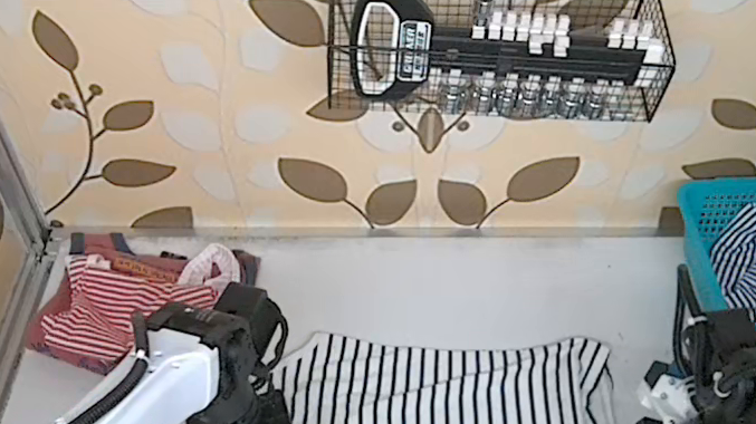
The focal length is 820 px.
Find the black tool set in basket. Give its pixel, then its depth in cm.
(615, 69), 84.8 cm
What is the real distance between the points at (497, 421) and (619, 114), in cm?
39.1
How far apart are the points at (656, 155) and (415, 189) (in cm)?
34.3
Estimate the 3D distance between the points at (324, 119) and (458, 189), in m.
0.232
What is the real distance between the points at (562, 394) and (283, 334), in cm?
41.3
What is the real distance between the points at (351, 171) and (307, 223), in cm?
12.0
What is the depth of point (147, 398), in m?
0.570
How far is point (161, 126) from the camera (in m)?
1.119
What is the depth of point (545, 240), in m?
1.222
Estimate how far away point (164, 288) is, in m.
1.126
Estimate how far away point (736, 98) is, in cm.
109.4
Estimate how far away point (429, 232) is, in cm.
126.7
